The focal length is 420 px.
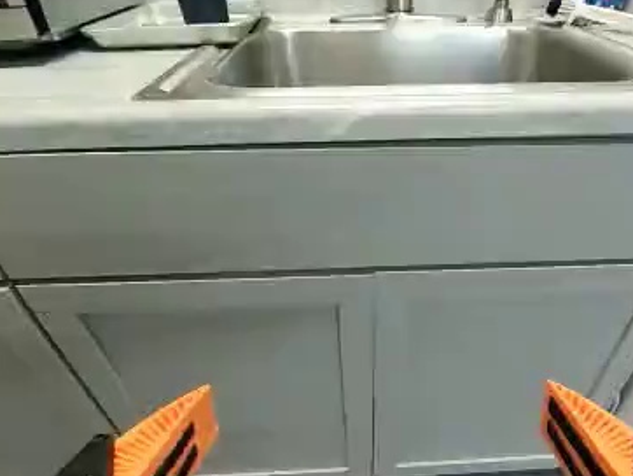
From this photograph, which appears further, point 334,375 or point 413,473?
point 413,473

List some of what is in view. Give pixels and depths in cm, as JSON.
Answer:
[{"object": "white tray", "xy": [130, 34], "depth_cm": 67.9}]

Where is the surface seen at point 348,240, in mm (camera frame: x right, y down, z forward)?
(40, 5, 515)

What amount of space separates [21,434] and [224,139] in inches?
27.60

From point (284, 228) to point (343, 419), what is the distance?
42.8cm

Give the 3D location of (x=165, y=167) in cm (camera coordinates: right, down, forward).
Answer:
(-15.2, -6.8, 46.9)

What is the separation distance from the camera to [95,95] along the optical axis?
0.494 metres

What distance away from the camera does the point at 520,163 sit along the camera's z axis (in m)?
0.444

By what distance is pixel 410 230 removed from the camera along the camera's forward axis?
19.77 inches

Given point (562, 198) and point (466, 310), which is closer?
point (562, 198)

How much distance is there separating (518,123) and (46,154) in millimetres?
474

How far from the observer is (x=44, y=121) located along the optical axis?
1.505ft

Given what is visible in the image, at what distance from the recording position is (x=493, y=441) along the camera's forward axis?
0.758m

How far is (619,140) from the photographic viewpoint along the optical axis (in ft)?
1.398

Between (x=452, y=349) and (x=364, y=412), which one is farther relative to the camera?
(x=364, y=412)

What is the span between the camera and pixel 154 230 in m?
0.514

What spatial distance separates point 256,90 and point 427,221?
23.4 cm

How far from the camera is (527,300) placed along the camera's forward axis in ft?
1.850
